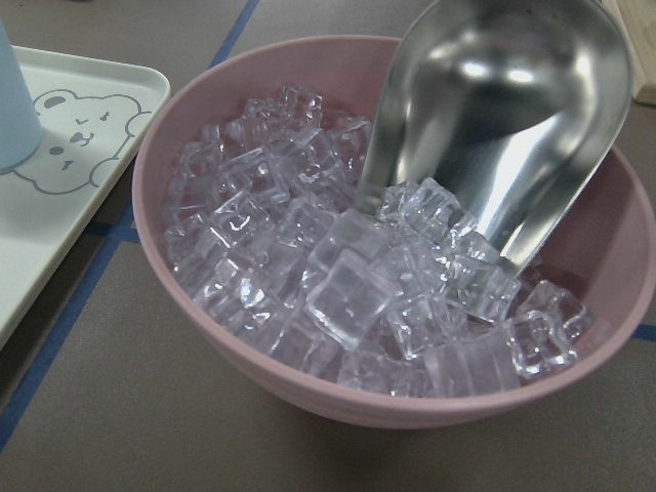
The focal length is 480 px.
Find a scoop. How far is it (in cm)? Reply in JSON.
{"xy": [545, 103], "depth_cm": 20.4}
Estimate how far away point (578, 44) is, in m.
0.195
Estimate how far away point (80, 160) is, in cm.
32.1
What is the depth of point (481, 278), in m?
0.198
